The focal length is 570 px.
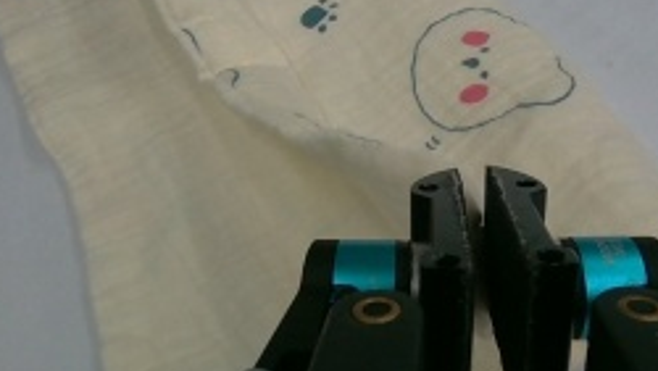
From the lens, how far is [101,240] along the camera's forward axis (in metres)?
0.200

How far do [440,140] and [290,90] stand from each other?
0.058 m

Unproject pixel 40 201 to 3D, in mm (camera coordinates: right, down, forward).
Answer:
(-100, 6, 218)

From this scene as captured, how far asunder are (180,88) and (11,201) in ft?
0.233

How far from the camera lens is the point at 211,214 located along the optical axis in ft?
0.638

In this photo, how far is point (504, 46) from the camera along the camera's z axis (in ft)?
0.572

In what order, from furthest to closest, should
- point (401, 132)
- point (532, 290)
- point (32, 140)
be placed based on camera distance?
point (32, 140)
point (401, 132)
point (532, 290)

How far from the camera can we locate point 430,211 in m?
0.093

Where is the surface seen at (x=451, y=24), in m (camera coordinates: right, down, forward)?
(0.041, -0.053, 0.186)

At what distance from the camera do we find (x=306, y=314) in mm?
78

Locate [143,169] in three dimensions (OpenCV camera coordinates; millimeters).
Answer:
(-64, -5, 213)

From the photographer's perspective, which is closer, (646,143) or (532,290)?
(532,290)

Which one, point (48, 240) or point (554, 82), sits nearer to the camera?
point (554, 82)

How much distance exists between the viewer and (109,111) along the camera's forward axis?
235mm

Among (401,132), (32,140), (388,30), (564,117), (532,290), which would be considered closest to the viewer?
(532,290)

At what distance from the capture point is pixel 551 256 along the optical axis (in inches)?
2.91

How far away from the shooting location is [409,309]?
6.7 centimetres

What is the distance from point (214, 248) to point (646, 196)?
0.416 feet

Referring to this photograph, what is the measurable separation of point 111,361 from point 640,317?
6.02 inches

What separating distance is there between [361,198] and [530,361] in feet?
0.319

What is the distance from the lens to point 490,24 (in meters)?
0.181

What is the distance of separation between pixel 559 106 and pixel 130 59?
176mm

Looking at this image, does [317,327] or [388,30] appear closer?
[317,327]
